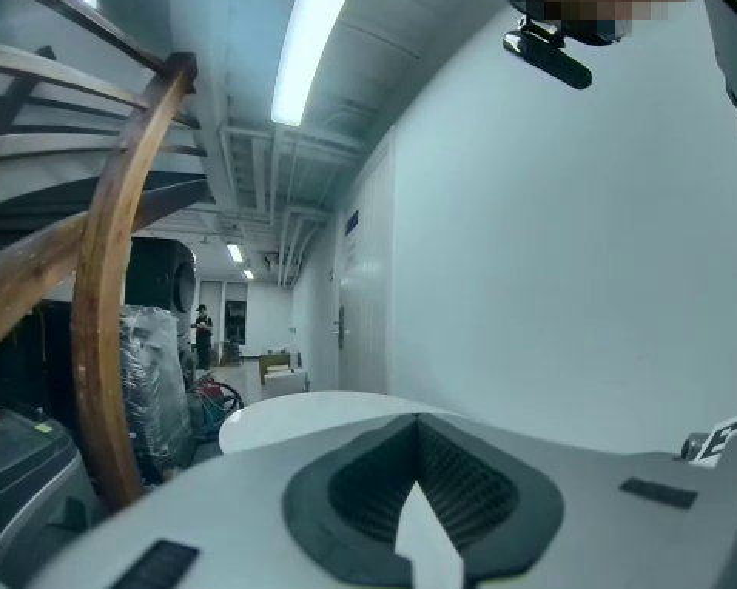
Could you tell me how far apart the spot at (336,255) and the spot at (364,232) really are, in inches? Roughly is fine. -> about 23 inches
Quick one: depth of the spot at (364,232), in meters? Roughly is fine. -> about 1.43 meters
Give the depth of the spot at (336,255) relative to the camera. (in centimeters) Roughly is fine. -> about 197 centimeters
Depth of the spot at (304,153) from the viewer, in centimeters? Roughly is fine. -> about 163 centimeters
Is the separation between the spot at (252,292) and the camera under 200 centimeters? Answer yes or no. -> no
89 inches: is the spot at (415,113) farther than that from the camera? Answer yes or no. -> no
